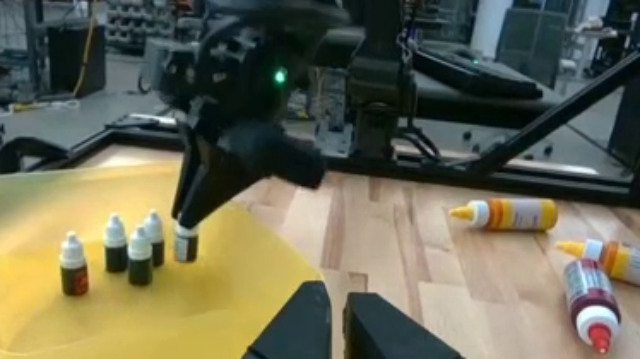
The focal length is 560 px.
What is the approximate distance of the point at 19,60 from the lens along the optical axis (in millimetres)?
4006

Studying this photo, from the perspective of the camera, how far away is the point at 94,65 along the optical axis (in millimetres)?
4257

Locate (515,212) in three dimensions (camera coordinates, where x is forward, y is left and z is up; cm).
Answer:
(74.6, -25.9, -4.5)

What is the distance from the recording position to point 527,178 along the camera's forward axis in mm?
924

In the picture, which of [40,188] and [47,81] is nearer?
[40,188]

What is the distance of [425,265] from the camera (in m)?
0.621

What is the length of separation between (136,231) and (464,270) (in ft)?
1.160

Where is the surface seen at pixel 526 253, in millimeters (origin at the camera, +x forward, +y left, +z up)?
(674, -247, -90)

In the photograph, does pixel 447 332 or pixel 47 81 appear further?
pixel 47 81

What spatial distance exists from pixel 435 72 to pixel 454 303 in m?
1.492

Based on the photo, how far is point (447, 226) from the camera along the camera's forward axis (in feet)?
2.363

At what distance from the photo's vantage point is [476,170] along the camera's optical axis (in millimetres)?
904

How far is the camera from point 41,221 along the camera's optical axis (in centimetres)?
51.0

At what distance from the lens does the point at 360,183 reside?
2.728 feet

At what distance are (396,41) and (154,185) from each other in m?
0.356

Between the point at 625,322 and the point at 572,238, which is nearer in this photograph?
the point at 625,322

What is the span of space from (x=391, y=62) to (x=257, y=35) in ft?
1.250
